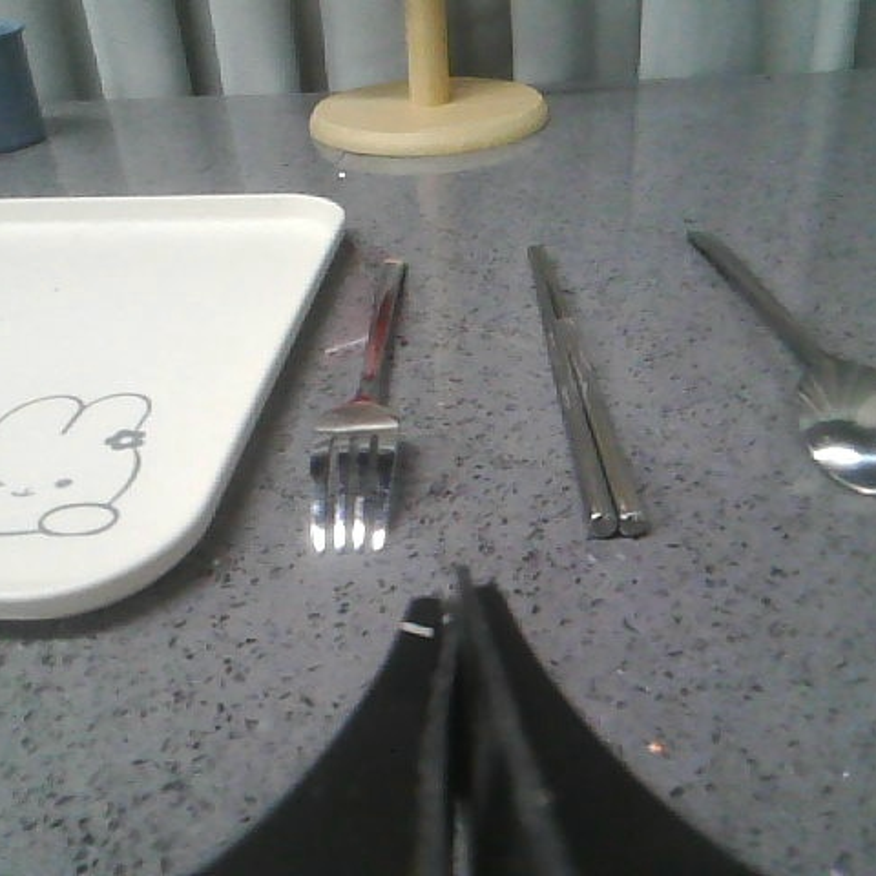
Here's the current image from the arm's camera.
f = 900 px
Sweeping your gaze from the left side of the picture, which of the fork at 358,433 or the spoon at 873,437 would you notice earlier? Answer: the fork
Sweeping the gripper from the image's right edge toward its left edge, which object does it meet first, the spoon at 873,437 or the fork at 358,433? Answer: the spoon
